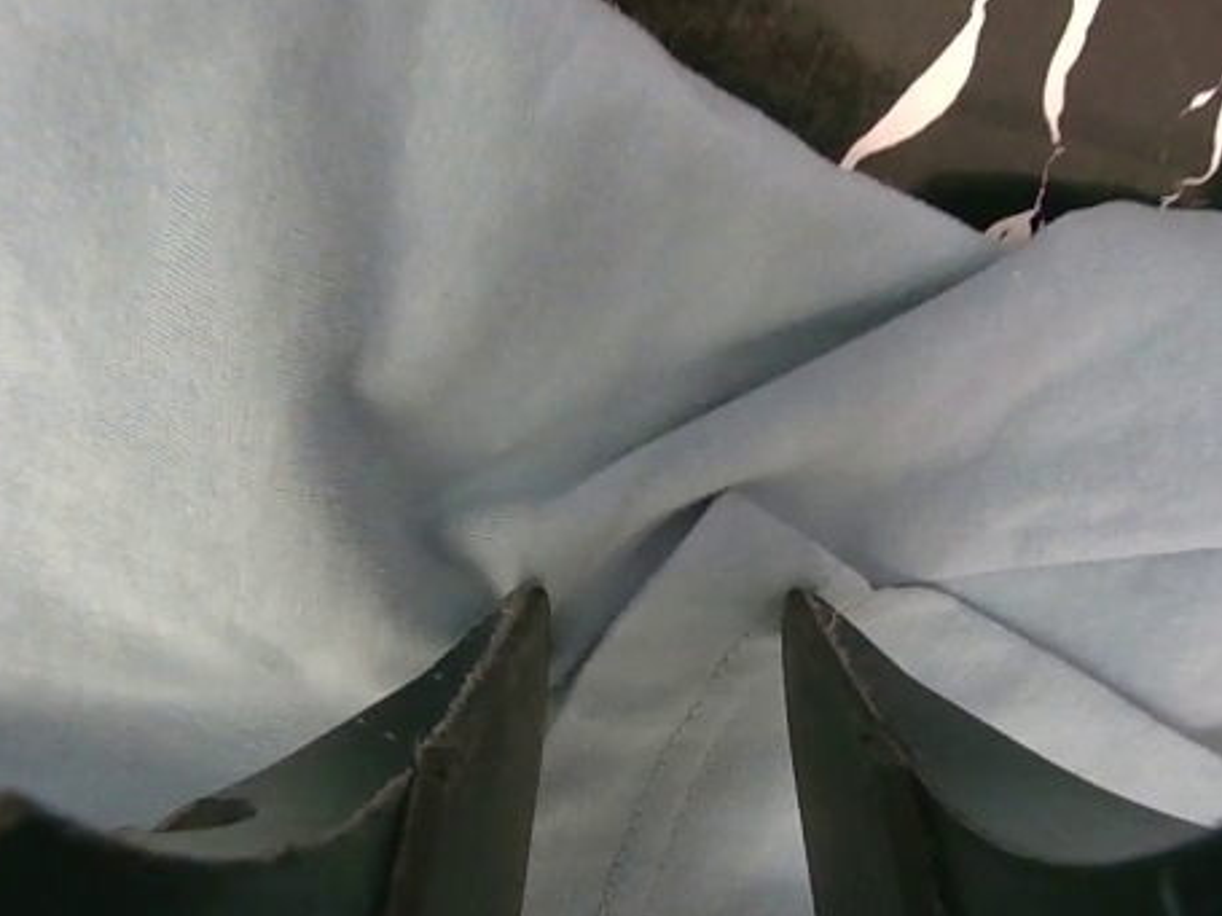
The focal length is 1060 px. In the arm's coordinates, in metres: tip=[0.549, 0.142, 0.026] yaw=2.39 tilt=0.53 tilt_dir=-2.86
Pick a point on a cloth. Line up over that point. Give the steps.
Cloth: at (296, 288)
Going straight down, the gripper lands at: (661, 613)
Error right in the picture ~ -0.041 m
Error up in the picture ~ 0.052 m
Picture right, in the arm's axes = (cos(yaw), sin(yaw)) = (cos(2.39), sin(2.39)) = (-0.731, 0.683)
Picture up, in the arm's axes = (-sin(yaw), cos(yaw)) = (-0.683, -0.731)
Move = error right * picture right + error up * picture up = -0.041 * (-0.731, 0.683) + 0.052 * (-0.683, -0.731) = (-0.006, -0.066) m
New position = tip + move = (0.549, 0.142) + (-0.006, -0.066) = (0.543, 0.076) m
Length of the move = sqrt((-0.006)**2 + (-0.066)**2) = 0.066 m
Already lined up (within 0.02 m)? 0.066 >= 0.02, so no
